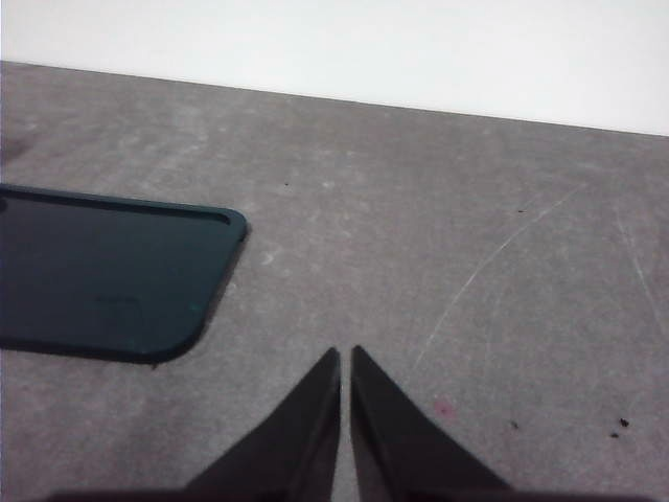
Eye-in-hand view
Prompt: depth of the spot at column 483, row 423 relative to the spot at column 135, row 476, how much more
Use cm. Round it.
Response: 4

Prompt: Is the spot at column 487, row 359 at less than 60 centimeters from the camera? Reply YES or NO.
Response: YES

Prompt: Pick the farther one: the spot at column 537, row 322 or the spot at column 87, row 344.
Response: spot at column 537, row 322

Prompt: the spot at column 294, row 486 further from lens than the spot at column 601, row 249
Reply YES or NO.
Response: NO

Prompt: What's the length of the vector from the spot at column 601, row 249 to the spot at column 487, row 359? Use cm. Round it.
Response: 19

